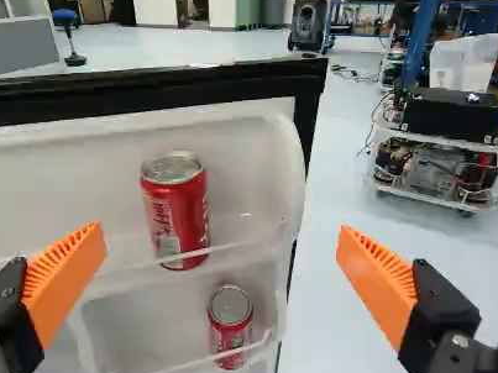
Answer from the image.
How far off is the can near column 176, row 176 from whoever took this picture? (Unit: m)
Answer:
~0.244 m
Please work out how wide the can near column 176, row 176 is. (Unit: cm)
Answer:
~5.1 cm
